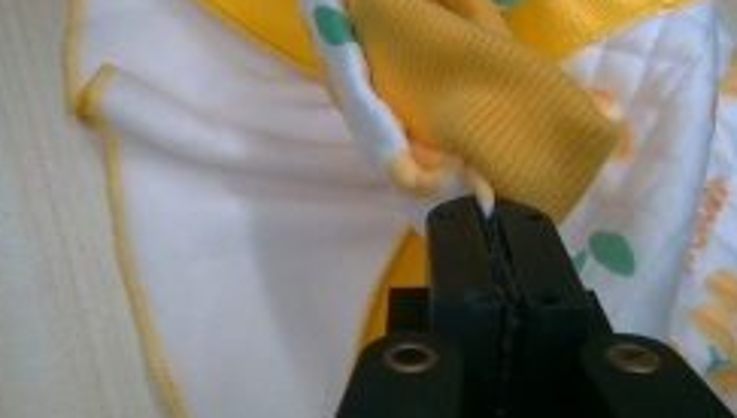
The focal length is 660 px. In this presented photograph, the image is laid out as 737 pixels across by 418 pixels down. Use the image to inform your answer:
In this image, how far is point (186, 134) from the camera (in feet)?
0.572

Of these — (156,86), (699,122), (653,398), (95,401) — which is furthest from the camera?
(156,86)

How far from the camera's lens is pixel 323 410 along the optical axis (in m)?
0.156

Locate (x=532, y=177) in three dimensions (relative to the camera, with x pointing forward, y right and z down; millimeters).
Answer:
(97, 25, -5)

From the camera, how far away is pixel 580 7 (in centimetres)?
13.0

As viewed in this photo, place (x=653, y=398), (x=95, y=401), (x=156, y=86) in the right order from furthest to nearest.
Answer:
(x=156, y=86) → (x=95, y=401) → (x=653, y=398)

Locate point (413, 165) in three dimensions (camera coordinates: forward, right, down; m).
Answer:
(0.098, 0.007, -0.007)

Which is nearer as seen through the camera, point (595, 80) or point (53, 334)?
point (595, 80)

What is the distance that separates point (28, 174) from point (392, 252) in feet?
0.310

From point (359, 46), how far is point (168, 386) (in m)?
0.097

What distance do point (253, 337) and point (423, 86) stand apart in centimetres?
8.9

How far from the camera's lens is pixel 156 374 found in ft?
0.522

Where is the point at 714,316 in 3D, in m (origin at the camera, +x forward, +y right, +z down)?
(0.148, 0.081, 0.025)

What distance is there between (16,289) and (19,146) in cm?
3.7

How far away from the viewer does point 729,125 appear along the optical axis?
0.537 feet

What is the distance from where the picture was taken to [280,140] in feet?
0.579

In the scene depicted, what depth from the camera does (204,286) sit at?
165 millimetres

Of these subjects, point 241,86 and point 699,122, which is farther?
point 241,86

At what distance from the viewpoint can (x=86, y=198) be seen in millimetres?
173

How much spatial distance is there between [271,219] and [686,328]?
10.4cm

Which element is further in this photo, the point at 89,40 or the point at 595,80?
the point at 89,40

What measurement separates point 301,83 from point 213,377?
0.261 ft

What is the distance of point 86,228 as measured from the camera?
171 mm
